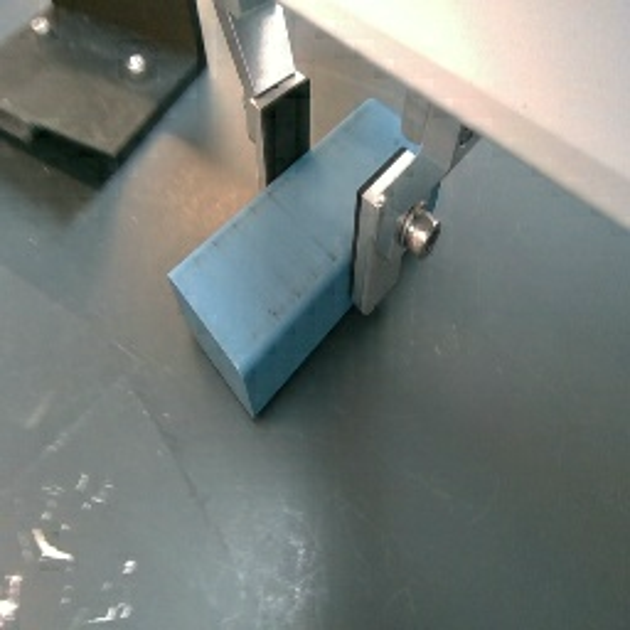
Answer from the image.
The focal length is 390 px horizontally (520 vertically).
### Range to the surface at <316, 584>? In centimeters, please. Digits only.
10.9

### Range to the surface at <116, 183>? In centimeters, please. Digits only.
18.4

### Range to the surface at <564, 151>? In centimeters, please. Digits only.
5.8

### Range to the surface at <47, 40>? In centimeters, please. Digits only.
22.8

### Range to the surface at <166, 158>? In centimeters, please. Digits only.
19.0

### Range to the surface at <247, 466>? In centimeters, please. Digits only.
12.4

